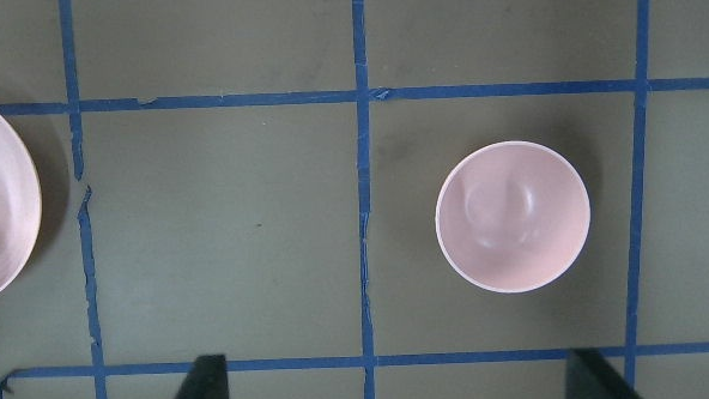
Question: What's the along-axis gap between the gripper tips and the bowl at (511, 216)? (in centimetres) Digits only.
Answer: 31.5

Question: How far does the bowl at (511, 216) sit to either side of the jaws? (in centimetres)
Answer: right 12.2

